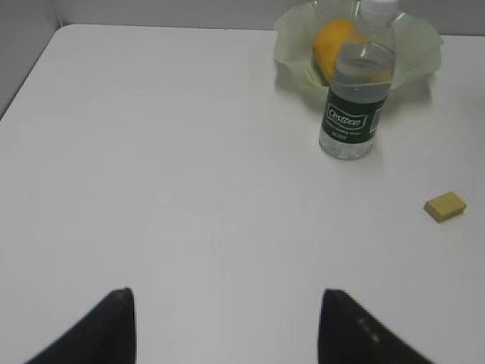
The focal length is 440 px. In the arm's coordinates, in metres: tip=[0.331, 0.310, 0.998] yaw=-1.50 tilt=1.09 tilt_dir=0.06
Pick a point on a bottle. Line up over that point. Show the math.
Bottle: pixel (359, 88)
Going straight down, the gripper lands: below the image
Error right in the image ≈ 0.136 m
Error up in the image ≈ 0.310 m
Image right, in the arm's axes = (cos(yaw), sin(yaw)) = (cos(-1.50), sin(-1.50)) = (0.071, -0.997)
Image up, in the arm's axes = (-sin(yaw), cos(yaw)) = (0.997, 0.071)
Move = error right · image right + error up · image up = 0.136 · (0.071, -0.997) + 0.310 · (0.997, 0.071) = (0.319, -0.114) m
Goal = tip + move = (0.331, 0.310) + (0.319, -0.114) = (0.650, 0.196) m
Distance to move = √(0.319² + (-0.114)²) = 0.339 m
Lined up to begin with (within 0.02 m)? 0.339 ≥ 0.02, so no
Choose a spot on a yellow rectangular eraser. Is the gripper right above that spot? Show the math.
Yellow rectangular eraser: pixel (448, 204)
Going straight down, the gripper lands: below the image
Error right in the image ≈ 0.225 m
Error up in the image ≈ 0.230 m
Image right, in the arm's axes = (cos(yaw), sin(yaw)) = (cos(-1.50), sin(-1.50)) = (0.071, -0.997)
Image up, in the arm's axes = (-sin(yaw), cos(yaw)) = (0.997, 0.071)
Move = error right · image right + error up · image up = 0.225 · (0.071, -0.997) + 0.230 · (0.997, 0.071) = (0.245, -0.208) m
Goal = tip + move = (0.331, 0.310) + (0.245, -0.208) = (0.576, 0.102) m
Distance to move = √(0.245² + (-0.208)²) = 0.321 m
Lined up (within 0.02 m)? 0.321 ≥ 0.02, so no
